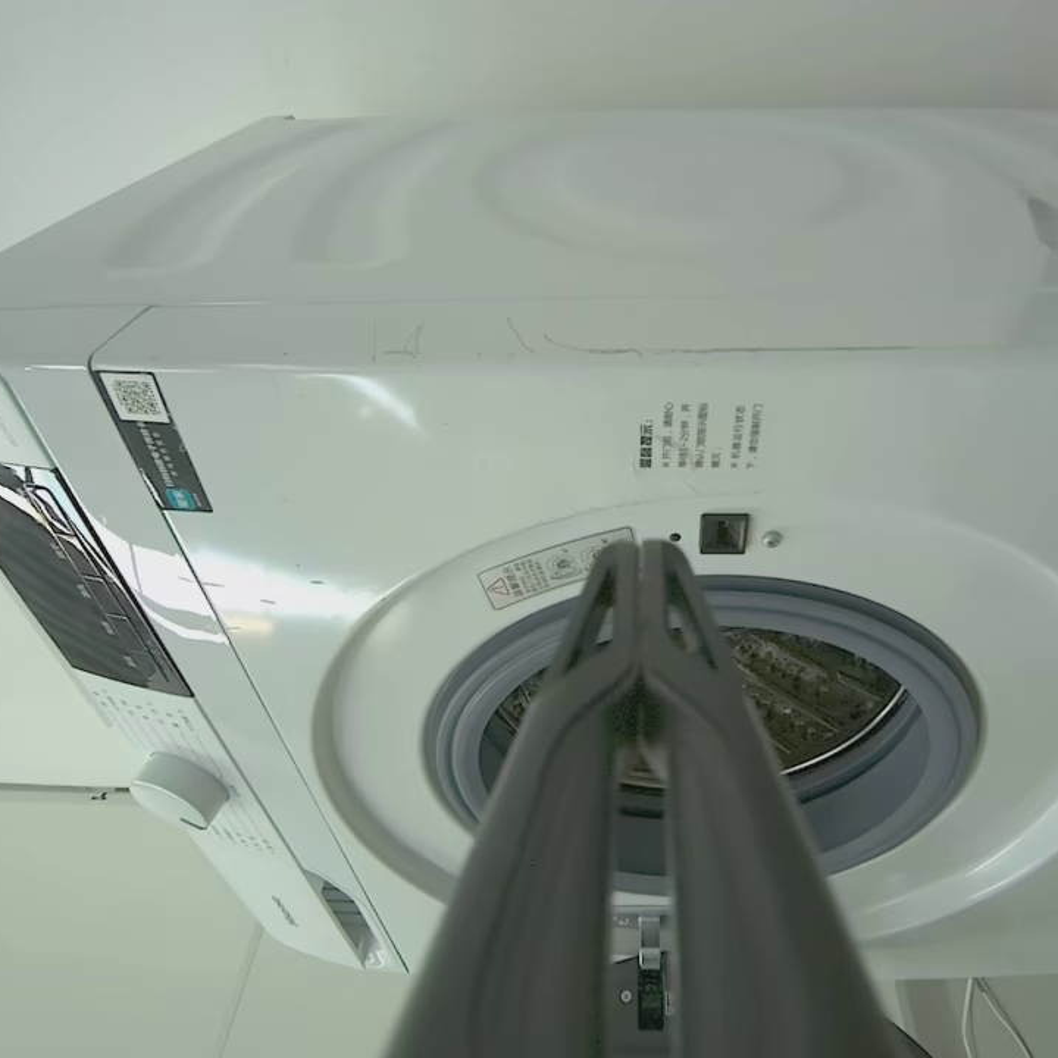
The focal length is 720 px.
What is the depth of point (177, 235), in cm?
36.9
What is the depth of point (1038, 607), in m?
0.37
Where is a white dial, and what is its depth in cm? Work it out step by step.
Position in the image: (175, 788)
Opposite edges: (141, 769), (217, 814)
Span in pixels = √((217 − 141)² + (814 − 769)²) = 88 px
True span ≈ 5.4 cm
Depth = focal length × true span ÷ span in pixels = 720 × 5.4 ÷ 88 = 44.2 cm
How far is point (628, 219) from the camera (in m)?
0.39
